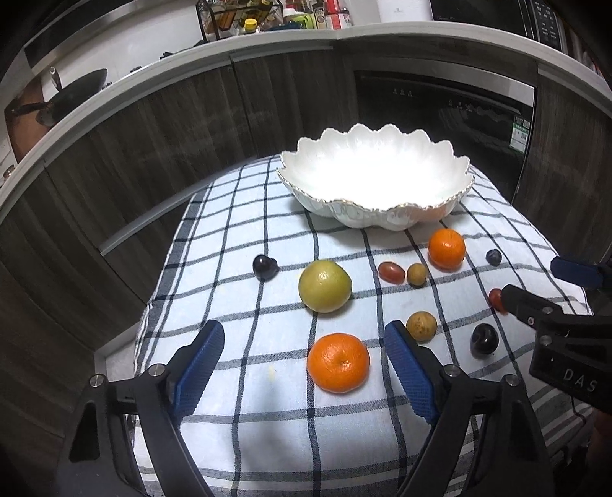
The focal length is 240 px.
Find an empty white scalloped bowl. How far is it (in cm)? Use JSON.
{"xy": [375, 179], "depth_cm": 36.4}
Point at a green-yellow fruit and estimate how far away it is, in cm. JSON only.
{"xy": [325, 285], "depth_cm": 19.6}
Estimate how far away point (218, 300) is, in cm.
25.0
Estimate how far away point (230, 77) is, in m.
0.48
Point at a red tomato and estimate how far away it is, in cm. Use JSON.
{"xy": [391, 272], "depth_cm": 22.6}
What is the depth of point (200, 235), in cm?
34.1
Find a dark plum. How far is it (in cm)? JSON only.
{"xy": [265, 267], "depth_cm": 25.2}
